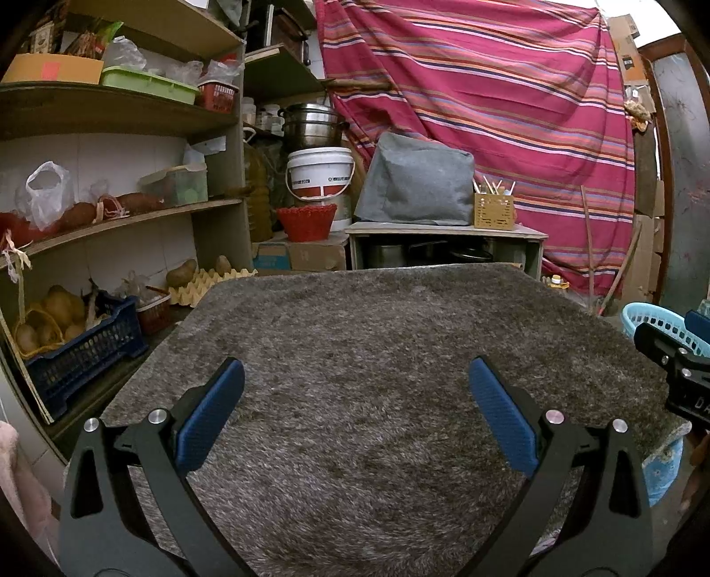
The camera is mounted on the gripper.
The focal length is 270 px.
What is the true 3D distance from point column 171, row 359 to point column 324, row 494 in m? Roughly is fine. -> 0.29 meters
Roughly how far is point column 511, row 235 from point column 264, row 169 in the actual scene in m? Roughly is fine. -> 1.02 meters
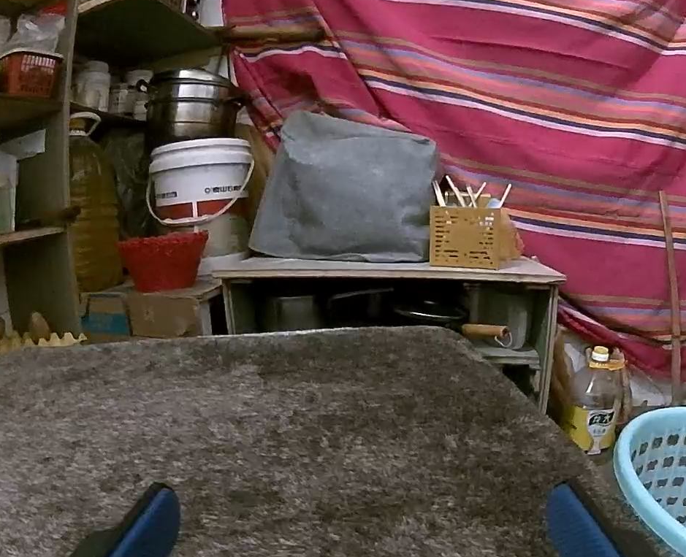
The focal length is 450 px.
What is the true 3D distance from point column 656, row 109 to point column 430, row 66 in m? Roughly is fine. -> 0.75 meters
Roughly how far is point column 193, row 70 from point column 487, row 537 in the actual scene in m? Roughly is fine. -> 1.29 meters
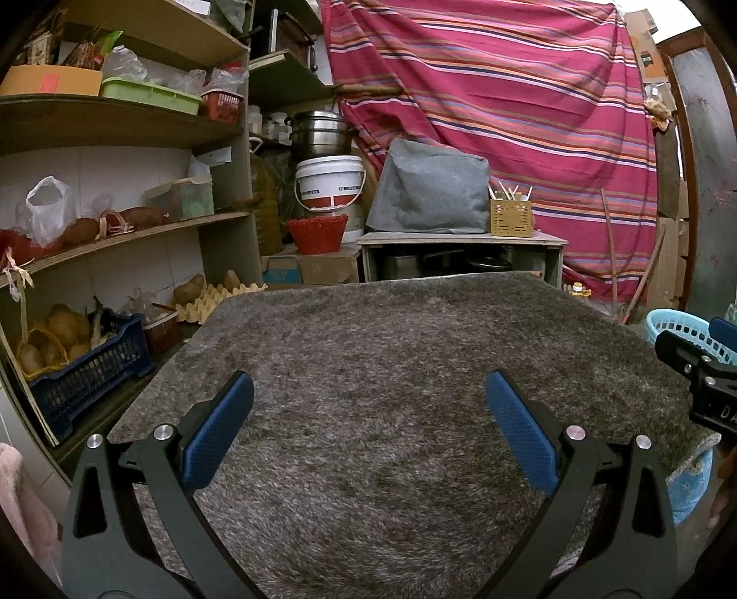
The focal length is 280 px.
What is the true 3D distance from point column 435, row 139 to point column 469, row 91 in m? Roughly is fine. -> 0.32 meters
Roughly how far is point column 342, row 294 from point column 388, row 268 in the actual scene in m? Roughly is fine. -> 0.57 meters
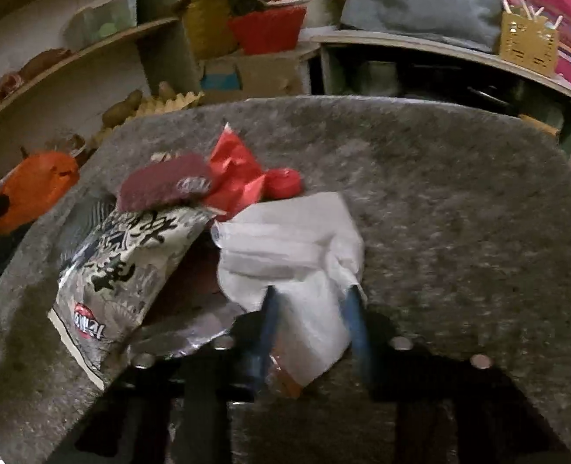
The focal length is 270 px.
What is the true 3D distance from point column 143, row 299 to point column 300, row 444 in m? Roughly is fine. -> 0.10 meters
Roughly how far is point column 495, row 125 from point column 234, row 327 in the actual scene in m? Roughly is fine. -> 0.36 meters
